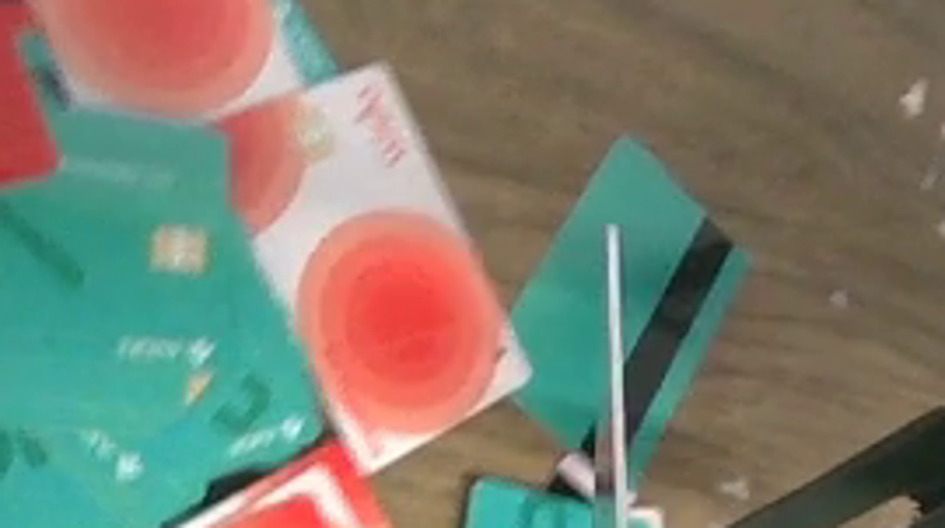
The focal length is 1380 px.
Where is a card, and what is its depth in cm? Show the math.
Location: (372, 264)
Edge pixels: (294, 97), (447, 427)
Size in pixels = sqrt((447 - 294)^2 + (427 - 97)^2) = 364 px
True size: about 8.5 cm
Distance from the camera = focal length * true size / size in pixels = 1380 * 8.5 / 364 = 32.2 cm
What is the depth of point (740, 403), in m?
0.384
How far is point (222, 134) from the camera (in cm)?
30.1
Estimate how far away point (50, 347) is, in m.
0.265
